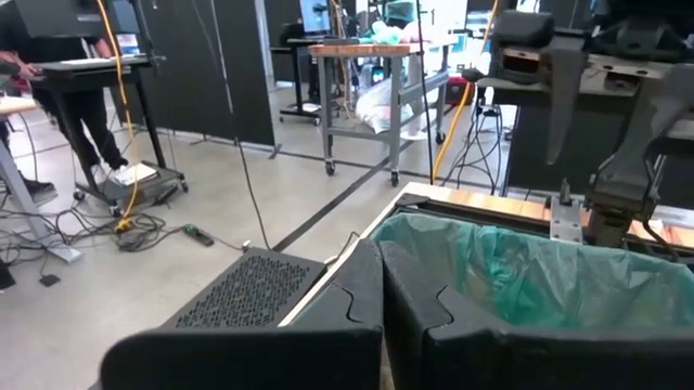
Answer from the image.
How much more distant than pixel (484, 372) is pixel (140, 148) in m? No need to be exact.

about 3.1 m

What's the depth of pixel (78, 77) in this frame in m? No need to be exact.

about 2.1 m

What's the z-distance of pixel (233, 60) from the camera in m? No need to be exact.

about 3.2 m

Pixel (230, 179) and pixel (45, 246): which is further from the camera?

pixel (230, 179)

